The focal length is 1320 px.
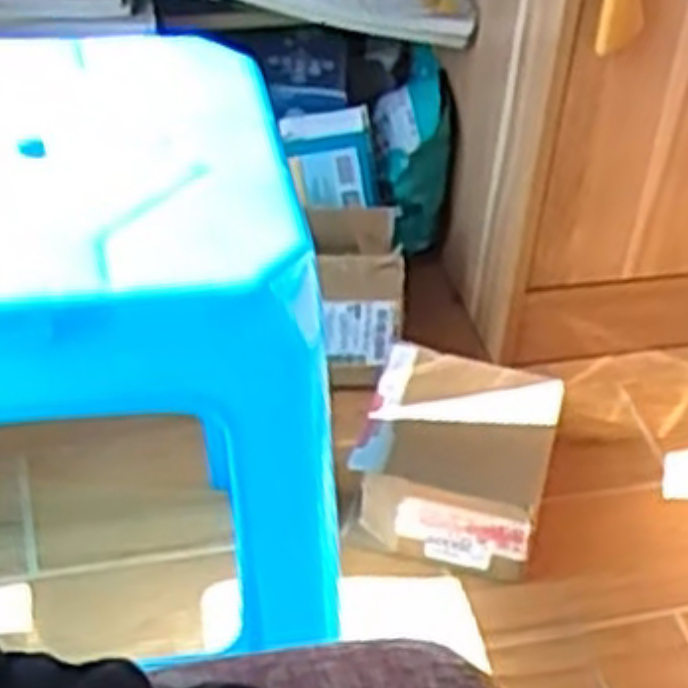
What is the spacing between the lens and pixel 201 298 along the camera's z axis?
2.234ft

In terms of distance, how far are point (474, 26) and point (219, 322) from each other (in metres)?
0.726

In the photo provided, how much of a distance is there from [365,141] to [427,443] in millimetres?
392

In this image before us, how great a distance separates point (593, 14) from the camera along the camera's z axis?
117.4cm

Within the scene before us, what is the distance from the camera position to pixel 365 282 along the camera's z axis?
126.6 centimetres

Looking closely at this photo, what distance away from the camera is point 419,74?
147.5cm

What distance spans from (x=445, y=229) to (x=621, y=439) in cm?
31.0

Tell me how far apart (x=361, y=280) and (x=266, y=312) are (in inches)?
22.69

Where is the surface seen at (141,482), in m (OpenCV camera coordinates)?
(-0.188, 0.131, 1.240)

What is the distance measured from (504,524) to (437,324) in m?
0.393

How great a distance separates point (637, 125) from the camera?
124.8 centimetres

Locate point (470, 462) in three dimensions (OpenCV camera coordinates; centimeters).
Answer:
(11.5, 10.8, 118.0)

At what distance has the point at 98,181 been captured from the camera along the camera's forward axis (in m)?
0.867

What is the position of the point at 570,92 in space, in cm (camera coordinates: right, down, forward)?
(21.1, -23.3, 123.9)

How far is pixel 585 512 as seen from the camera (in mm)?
1239

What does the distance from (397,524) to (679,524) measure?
282mm

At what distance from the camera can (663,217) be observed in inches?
52.25

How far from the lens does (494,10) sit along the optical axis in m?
1.303
